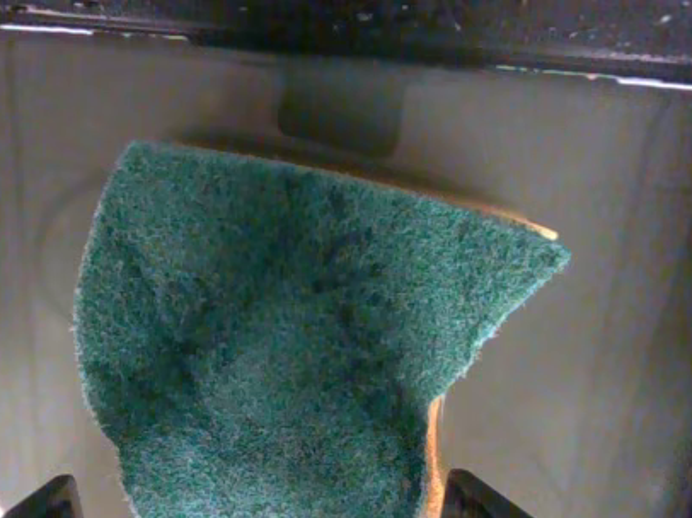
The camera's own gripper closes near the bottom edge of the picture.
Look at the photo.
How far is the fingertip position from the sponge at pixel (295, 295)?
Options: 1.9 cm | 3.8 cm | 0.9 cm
3.8 cm
